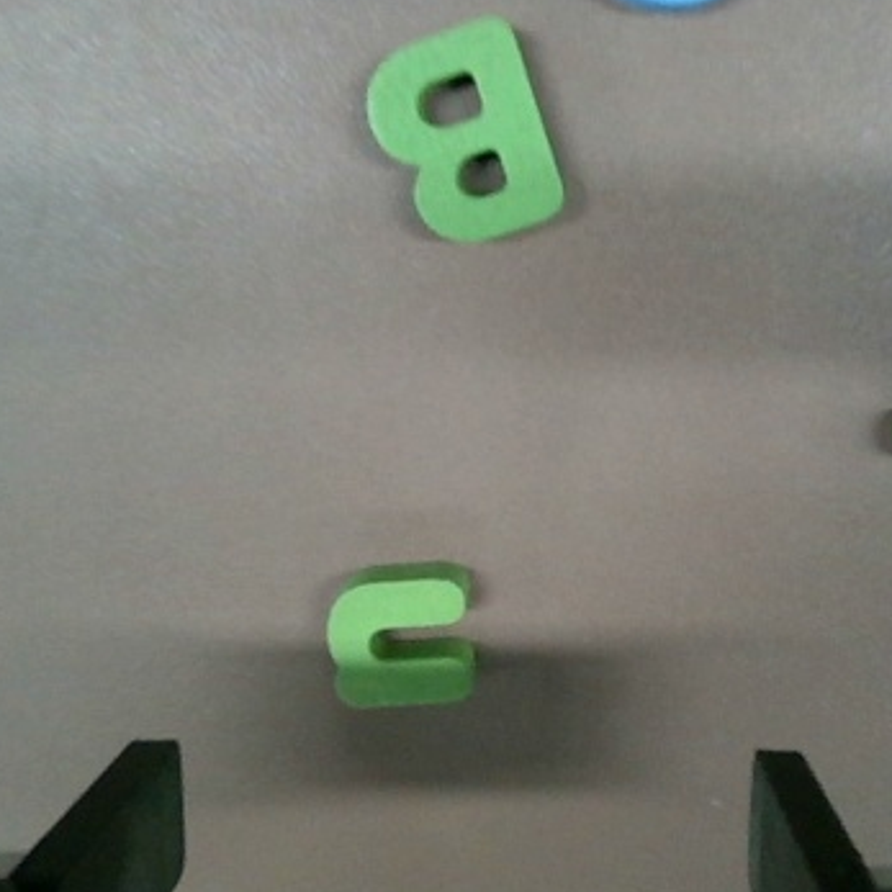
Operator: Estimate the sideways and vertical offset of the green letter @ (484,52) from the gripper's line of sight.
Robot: About 0.4 centimetres right and 11.8 centimetres up.
